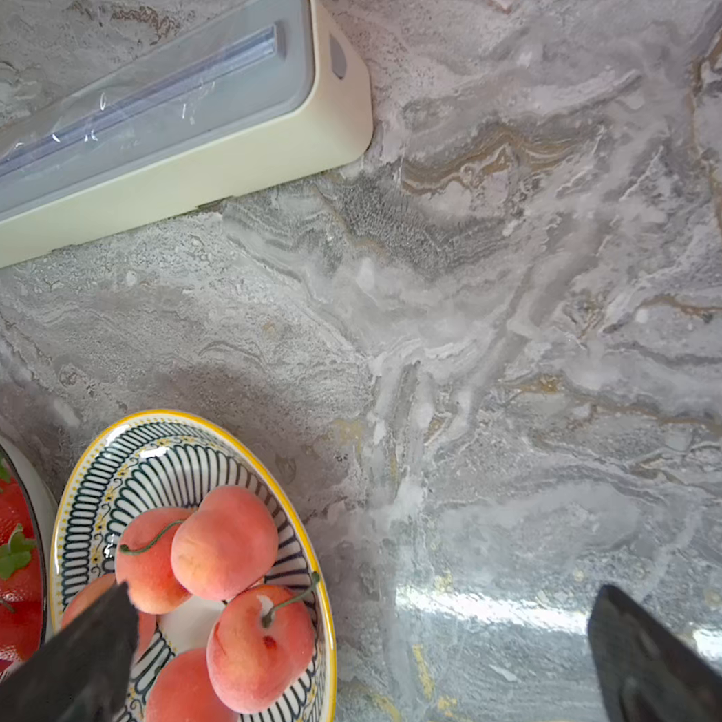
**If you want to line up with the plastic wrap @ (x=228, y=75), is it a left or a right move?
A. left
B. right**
A

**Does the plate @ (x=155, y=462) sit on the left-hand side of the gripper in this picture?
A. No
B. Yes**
B

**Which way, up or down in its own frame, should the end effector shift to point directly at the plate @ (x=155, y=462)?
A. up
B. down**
B

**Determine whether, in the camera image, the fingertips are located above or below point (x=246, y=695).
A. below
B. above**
B

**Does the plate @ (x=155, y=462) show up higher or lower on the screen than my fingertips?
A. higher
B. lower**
A

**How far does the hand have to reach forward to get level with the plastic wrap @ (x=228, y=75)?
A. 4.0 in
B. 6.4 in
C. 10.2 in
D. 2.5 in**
B

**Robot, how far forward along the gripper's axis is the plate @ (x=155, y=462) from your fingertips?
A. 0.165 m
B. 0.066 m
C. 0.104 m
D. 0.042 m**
A

